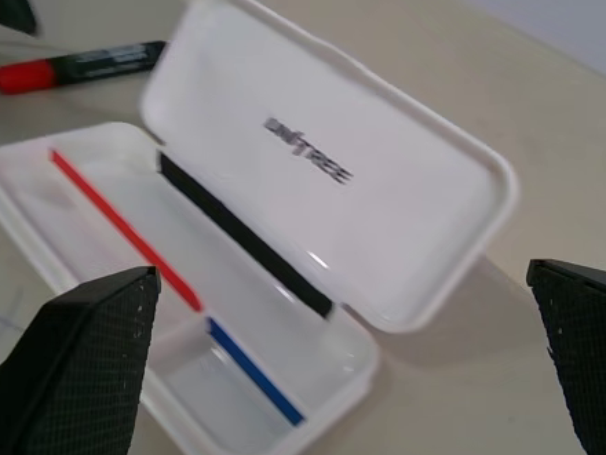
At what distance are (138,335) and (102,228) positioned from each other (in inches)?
6.73

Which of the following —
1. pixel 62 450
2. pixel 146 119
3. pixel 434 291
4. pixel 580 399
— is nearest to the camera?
pixel 62 450

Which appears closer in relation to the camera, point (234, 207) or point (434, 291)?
point (434, 291)

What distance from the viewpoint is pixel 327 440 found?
0.20m

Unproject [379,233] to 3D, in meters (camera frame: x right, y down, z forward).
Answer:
(0.031, 0.003, 0.223)

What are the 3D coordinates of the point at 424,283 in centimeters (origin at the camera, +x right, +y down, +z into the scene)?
(4.7, 2.2, 20.8)

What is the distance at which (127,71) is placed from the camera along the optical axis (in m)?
0.36

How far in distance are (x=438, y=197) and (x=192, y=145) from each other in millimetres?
139

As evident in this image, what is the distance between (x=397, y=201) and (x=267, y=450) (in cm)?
10.6

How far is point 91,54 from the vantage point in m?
0.35

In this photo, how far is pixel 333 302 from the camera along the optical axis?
0.773 ft

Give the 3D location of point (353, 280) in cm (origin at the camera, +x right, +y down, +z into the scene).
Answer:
(2.1, 2.3, 23.0)

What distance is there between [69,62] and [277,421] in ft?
0.85

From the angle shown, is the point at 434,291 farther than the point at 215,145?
No

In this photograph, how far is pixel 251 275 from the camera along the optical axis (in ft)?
0.82

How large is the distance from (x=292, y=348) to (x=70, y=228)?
11.5cm

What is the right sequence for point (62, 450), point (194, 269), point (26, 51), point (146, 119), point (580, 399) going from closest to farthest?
point (62, 450) → point (580, 399) → point (194, 269) → point (146, 119) → point (26, 51)

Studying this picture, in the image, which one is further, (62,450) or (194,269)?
(194,269)

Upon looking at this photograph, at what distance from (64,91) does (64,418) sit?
31.0 cm

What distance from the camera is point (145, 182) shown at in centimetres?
28.2

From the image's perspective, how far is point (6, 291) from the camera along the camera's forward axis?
0.21 meters

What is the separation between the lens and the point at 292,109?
255mm

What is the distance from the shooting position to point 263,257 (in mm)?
256
